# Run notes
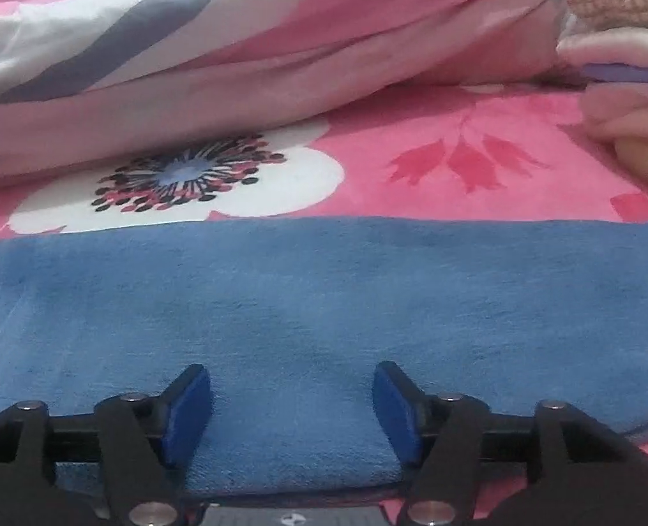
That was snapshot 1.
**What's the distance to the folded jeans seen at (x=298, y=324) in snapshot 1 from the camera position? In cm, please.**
about 18.2 cm

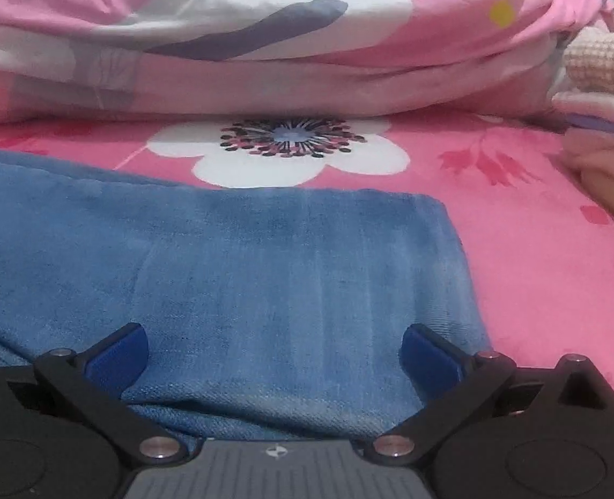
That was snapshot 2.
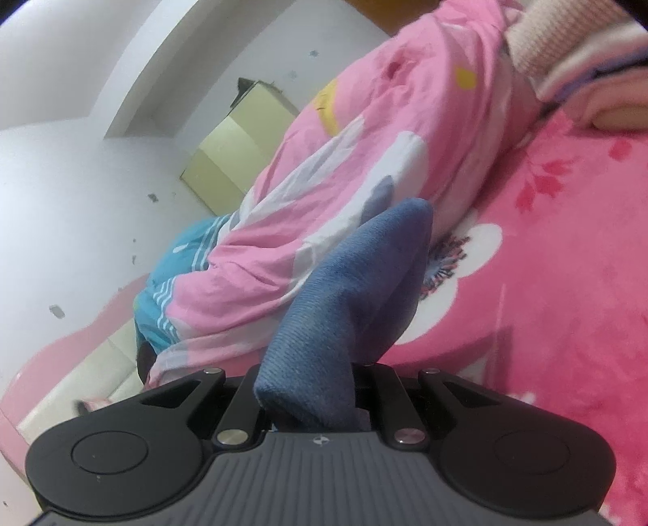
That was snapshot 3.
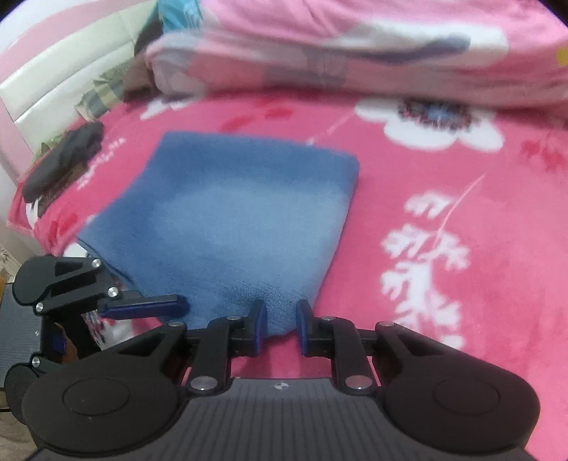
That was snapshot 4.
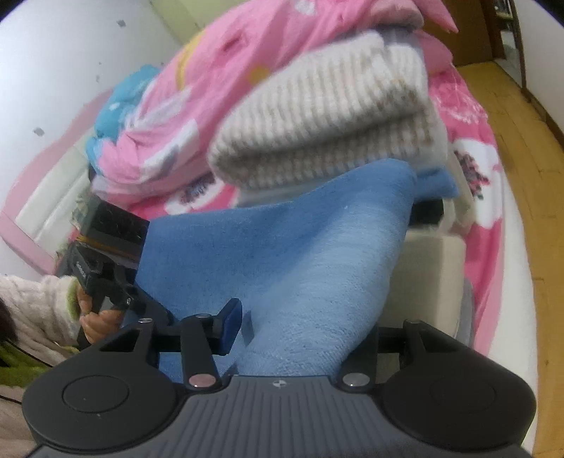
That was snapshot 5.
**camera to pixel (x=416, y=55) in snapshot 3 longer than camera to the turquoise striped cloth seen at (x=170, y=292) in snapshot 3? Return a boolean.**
false

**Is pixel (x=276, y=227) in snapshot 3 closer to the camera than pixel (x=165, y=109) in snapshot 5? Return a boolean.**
true

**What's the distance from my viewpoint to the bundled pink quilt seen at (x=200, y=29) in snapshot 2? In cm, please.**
about 30.4 cm

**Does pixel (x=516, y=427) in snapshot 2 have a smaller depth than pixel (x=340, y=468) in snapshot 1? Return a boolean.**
true

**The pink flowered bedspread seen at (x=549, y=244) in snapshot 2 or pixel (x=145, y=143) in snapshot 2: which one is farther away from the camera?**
pixel (x=145, y=143) in snapshot 2

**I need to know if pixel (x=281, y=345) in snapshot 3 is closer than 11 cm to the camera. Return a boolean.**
true

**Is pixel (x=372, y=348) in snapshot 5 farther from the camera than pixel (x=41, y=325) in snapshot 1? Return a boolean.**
false

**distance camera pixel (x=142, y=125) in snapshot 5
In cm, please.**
about 67.9 cm

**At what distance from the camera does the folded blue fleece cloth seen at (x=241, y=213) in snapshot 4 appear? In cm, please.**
about 21.7 cm

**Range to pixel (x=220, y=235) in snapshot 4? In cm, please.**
about 20.3 cm

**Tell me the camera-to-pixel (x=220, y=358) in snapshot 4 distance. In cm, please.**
about 6.8 cm

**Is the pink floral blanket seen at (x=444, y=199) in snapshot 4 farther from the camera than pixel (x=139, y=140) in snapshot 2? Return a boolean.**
false

